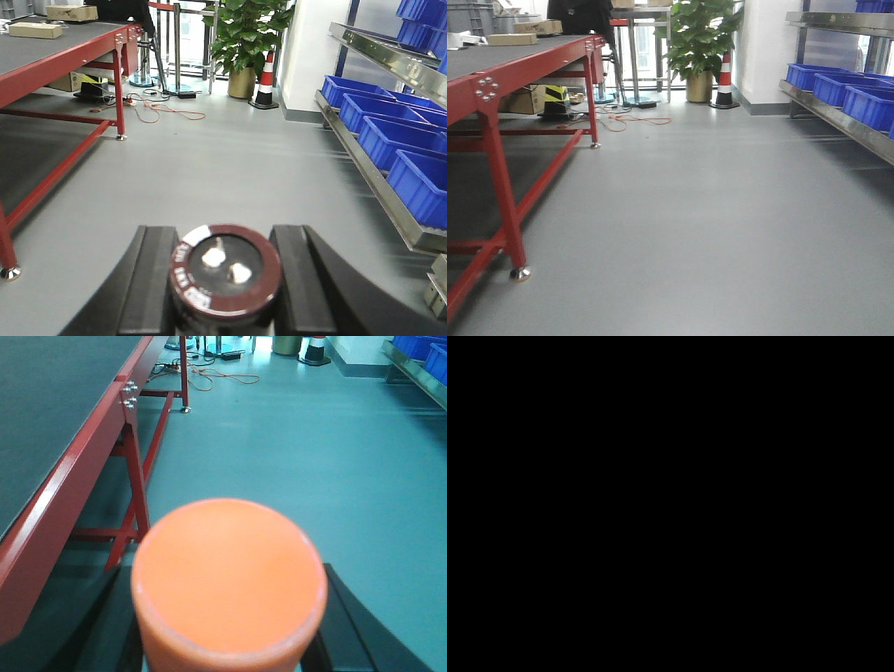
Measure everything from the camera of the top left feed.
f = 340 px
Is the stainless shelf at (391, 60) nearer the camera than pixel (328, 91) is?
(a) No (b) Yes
(b)

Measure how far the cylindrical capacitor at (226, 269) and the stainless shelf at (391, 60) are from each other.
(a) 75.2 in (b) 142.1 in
(a)

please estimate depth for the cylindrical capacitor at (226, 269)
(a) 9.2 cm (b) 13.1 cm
(a)

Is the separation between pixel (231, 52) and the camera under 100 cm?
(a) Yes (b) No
(b)

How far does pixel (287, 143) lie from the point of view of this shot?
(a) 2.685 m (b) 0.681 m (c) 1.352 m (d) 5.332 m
(a)

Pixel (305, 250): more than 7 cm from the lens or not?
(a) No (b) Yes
(b)

